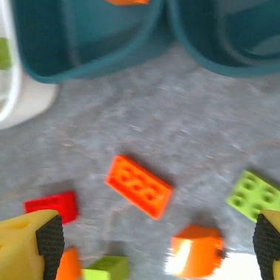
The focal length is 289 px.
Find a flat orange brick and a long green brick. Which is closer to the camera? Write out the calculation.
Flat orange brick: at (138, 187), depth ≈ 27.3 cm
Long green brick: at (272, 199), depth ≈ 21.2 cm
Comparison: 21.2 < 27.3
Answer: long green brick
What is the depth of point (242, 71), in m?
0.168
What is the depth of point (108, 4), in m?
0.298
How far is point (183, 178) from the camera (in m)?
0.258
